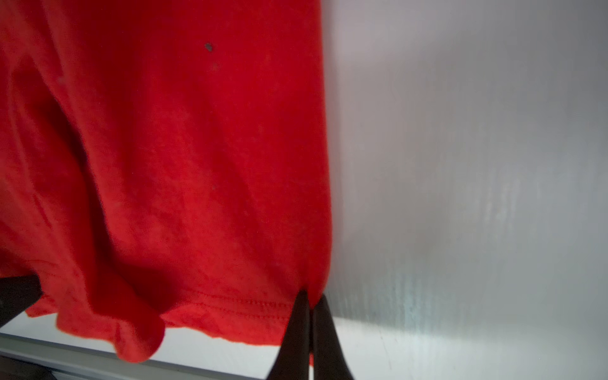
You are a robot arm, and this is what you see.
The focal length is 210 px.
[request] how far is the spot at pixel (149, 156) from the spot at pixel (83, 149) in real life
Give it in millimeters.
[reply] 33 mm
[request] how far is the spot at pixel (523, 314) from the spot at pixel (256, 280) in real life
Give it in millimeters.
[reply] 101 mm
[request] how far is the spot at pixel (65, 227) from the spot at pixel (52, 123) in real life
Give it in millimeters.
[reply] 45 mm
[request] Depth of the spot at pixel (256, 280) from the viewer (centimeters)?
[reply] 9.6 cm
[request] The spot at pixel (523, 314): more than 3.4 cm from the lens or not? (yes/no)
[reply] yes
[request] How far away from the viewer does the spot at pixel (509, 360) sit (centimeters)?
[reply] 8.4 cm
